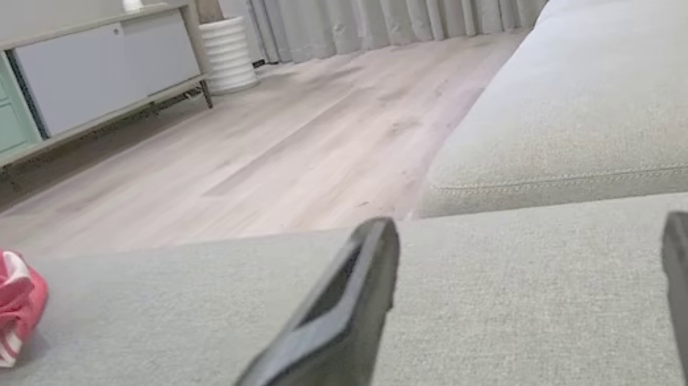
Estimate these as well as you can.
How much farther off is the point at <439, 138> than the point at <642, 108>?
about 134.8 centimeters
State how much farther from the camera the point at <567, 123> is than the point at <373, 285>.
about 60.6 centimeters
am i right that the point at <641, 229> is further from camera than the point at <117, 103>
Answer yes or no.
no
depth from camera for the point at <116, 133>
about 325.9 centimeters
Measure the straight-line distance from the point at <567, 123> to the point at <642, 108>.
about 8.6 centimeters
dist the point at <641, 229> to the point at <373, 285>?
about 35.6 centimeters
